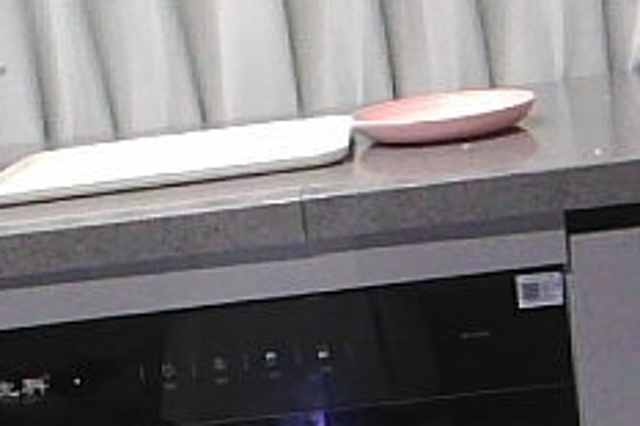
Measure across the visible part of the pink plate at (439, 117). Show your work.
True size ≈ 18.1 cm
Opposite edges: (353, 126), (527, 108)
Size in pixels = sqrt((527 - 353)^2 + (126 - 108)^2) = 175 px
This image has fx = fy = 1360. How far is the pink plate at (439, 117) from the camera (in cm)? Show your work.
Distance from the camera = focal length * true size / size in pixels = 1360 * 18.1 / 175 = 140.7 cm
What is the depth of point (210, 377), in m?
1.245
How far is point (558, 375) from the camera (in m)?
1.235
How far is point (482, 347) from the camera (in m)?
1.230
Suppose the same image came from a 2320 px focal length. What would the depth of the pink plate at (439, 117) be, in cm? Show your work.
Distance from the camera = focal length * true size / size in pixels = 2320 * 18.1 / 175 = 240.0 cm
